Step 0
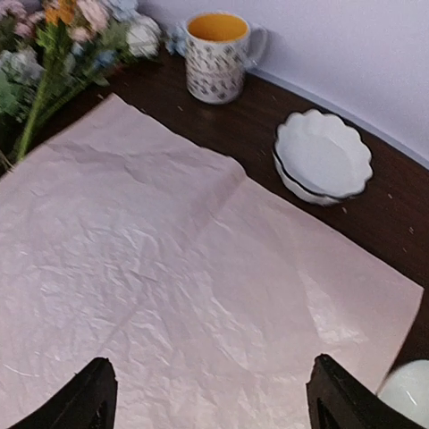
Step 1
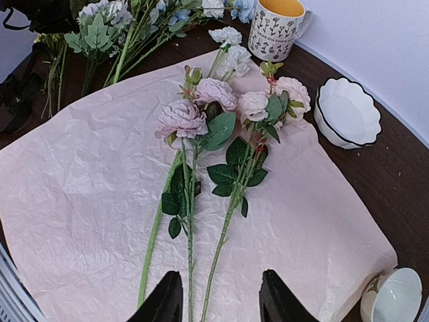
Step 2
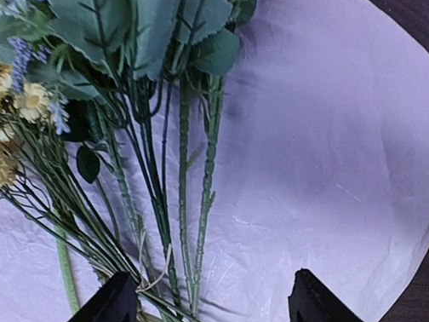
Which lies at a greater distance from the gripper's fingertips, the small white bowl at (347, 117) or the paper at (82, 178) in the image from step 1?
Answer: The small white bowl
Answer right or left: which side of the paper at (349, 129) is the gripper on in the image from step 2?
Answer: Left
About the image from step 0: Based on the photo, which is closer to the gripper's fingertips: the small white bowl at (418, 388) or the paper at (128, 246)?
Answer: The paper
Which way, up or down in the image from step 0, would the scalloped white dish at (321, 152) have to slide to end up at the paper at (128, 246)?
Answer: Down
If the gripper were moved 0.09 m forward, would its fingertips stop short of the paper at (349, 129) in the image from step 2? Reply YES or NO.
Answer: YES
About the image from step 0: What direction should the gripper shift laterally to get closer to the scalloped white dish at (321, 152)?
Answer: Right
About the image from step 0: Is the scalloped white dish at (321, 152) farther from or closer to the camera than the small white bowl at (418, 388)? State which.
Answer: Farther
